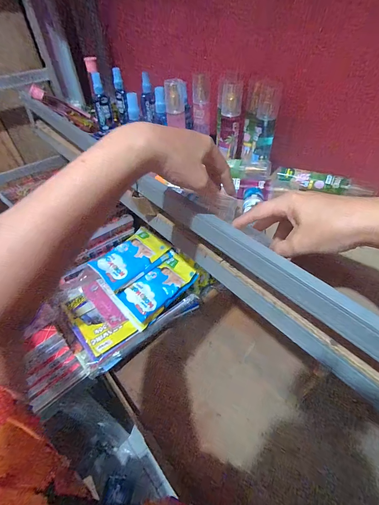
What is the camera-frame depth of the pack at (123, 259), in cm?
74.6
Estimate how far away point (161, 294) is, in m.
0.676
